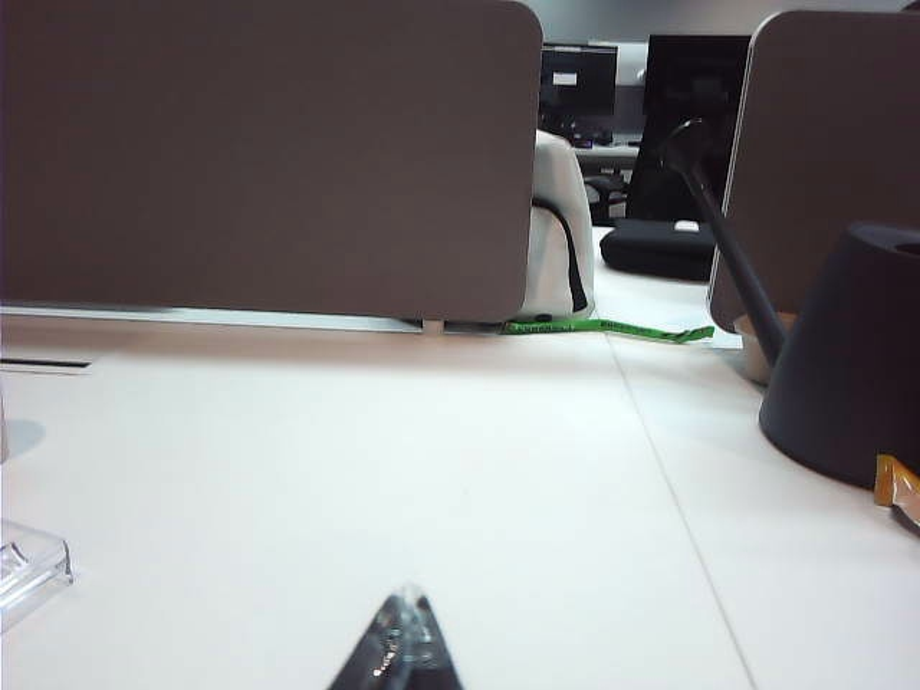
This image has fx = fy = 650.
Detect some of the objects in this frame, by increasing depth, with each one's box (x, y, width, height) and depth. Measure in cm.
- clear plastic case: [0, 520, 73, 111], 36.6 cm
- black watering can: [661, 119, 259, 370], 47.3 cm
- gray desk divider: [710, 10, 210, 321], 63.6 cm
- beige cup: [733, 312, 63, 73], 64.7 cm
- gray desk divider: [3, 0, 539, 322], 66.7 cm
- white backpack: [516, 131, 78, 190], 76.8 cm
- green lanyard: [502, 319, 212, 25], 77.2 cm
- black pouch: [599, 218, 115, 64], 102.7 cm
- black office chair: [601, 37, 147, 243], 107.9 cm
- black computer monitor: [644, 34, 106, 82], 266.5 cm
- black computer monitor: [539, 43, 78, 99], 355.7 cm

